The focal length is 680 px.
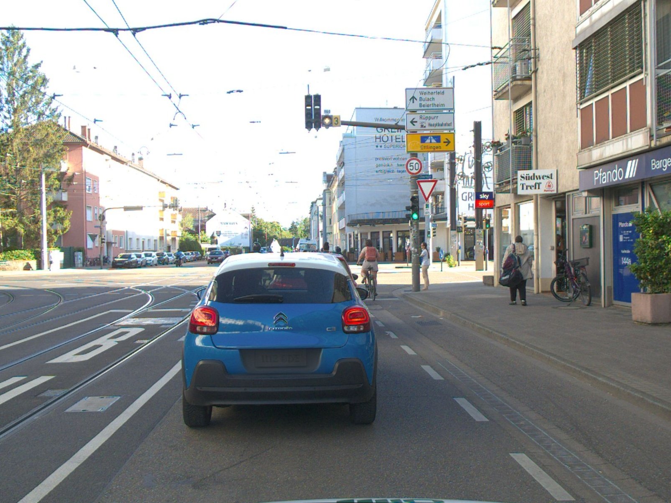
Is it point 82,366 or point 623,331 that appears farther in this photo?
point 623,331

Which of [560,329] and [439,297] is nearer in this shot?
[560,329]

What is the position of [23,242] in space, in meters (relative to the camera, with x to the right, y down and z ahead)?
(-27.26, -0.73, 59.99)

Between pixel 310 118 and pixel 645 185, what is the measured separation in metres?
12.4

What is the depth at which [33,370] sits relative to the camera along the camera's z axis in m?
8.83

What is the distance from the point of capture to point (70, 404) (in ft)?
22.6

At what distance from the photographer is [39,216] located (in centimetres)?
5937

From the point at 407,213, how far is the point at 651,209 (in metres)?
61.4

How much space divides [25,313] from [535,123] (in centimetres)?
1431

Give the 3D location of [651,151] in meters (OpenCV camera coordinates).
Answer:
(5.63, -1.71, 11.90)

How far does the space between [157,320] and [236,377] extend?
10.0 meters

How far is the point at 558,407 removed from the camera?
6.56 m

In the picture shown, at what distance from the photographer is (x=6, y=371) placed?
29.2ft

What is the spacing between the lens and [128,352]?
1033cm

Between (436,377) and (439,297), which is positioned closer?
(436,377)

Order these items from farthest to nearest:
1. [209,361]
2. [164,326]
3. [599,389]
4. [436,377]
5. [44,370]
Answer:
[164,326], [44,370], [436,377], [599,389], [209,361]

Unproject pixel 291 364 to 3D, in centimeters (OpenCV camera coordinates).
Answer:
(-36, 87, 552)

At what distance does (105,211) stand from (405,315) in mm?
66057

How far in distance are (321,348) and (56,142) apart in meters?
60.8

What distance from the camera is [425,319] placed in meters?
15.1

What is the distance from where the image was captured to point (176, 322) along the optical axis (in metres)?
14.5

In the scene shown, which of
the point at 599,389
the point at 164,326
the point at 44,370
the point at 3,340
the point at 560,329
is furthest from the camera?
the point at 164,326

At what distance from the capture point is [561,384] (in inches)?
304
